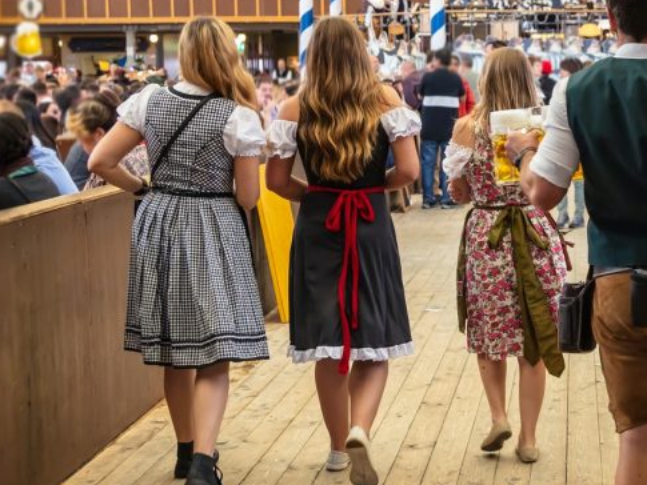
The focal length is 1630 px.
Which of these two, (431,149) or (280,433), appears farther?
(431,149)

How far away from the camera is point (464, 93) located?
41.0 ft

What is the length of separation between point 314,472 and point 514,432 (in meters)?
0.84

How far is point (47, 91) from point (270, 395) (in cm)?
493

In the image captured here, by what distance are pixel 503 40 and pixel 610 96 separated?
10149 millimetres

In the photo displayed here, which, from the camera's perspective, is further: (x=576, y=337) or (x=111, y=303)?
(x=111, y=303)

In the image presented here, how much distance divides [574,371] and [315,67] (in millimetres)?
2543

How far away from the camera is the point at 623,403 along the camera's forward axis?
3.34 meters

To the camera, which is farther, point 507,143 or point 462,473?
point 462,473

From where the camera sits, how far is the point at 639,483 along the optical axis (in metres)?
3.32

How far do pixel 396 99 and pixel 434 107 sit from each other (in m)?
7.89

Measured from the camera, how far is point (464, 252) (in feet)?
16.9

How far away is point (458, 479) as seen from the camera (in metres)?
4.85

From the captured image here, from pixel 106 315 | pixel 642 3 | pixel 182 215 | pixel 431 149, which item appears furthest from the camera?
pixel 431 149

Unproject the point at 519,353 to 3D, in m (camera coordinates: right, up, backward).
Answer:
(0.61, -0.35, -5.03)

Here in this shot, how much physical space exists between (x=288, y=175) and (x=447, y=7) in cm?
946

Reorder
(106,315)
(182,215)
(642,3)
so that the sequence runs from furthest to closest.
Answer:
1. (106,315)
2. (182,215)
3. (642,3)

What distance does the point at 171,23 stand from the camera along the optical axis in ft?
39.2

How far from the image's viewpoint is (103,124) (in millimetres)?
6422

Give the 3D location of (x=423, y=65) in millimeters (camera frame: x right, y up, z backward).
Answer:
(850, 1500, -13824)

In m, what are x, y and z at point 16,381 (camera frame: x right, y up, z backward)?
(-0.82, -0.38, -4.45)

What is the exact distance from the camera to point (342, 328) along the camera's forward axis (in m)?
4.67

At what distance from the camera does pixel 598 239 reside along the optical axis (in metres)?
3.35
